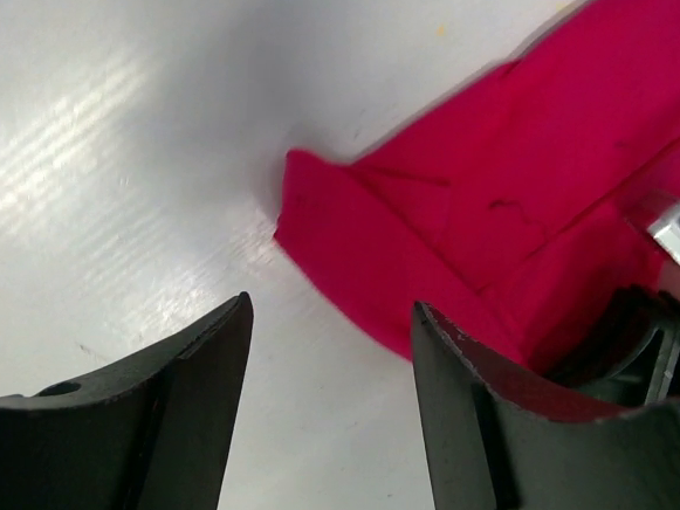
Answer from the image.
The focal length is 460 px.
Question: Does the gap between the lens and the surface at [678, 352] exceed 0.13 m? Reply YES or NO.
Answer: YES

